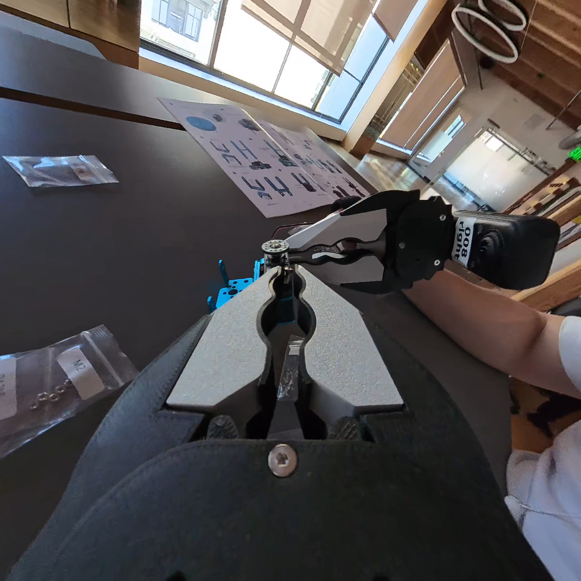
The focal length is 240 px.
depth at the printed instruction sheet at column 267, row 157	0.424 m
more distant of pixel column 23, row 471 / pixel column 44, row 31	pixel column 44, row 31
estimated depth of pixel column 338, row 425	0.060 m
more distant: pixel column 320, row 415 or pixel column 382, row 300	pixel column 382, row 300
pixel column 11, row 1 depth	1.615 m
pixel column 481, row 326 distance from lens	0.329 m
